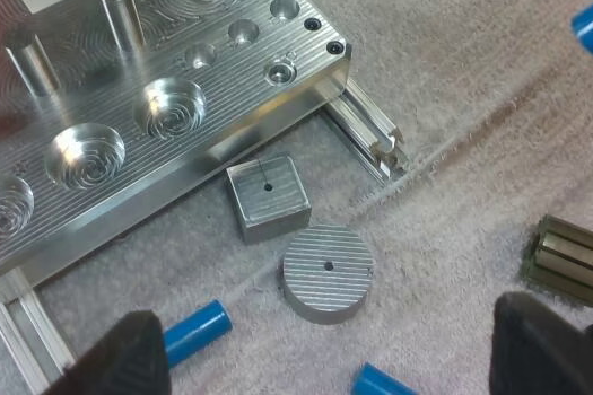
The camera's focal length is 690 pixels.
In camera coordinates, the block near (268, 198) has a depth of 391mm.
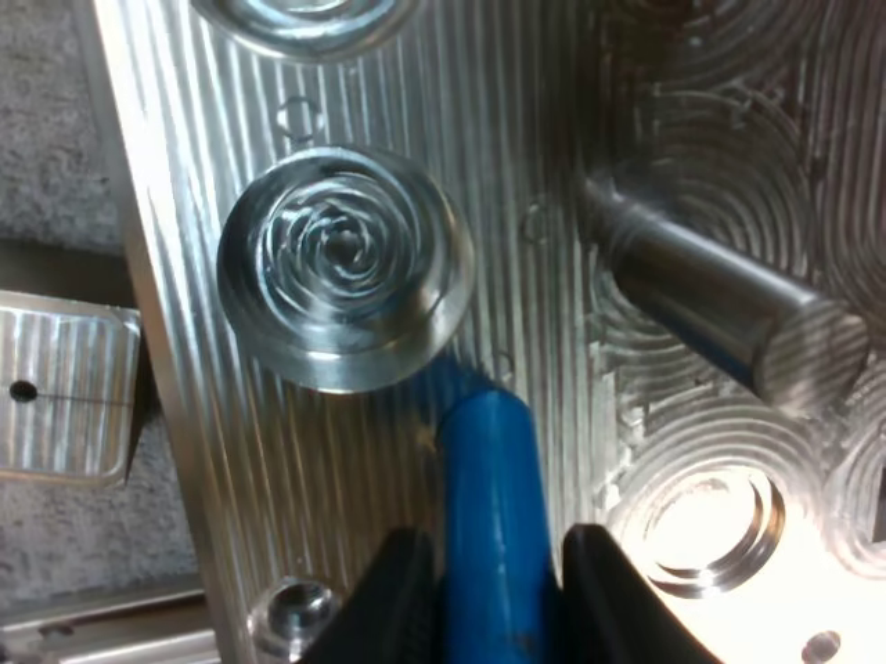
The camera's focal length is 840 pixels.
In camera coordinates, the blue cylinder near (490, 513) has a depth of 113mm.
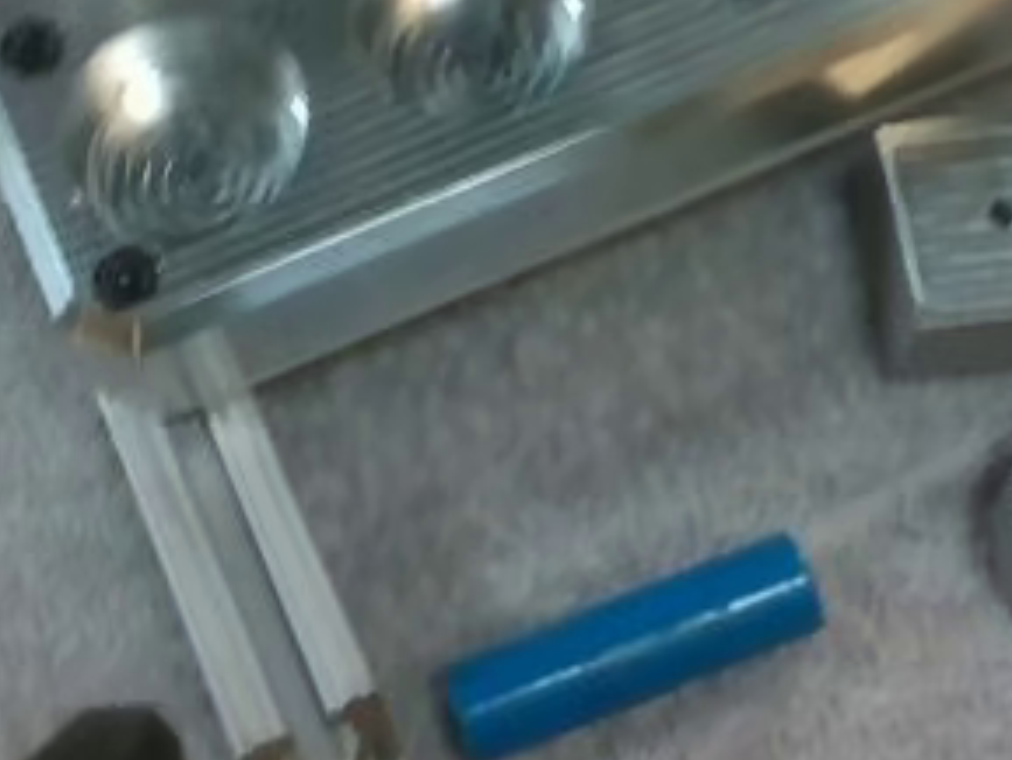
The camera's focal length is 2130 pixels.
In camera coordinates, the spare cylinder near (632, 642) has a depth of 360mm.
